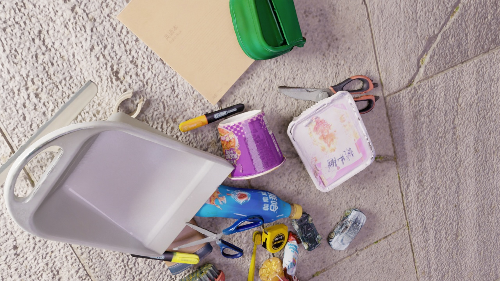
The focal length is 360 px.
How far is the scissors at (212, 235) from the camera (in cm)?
65.8
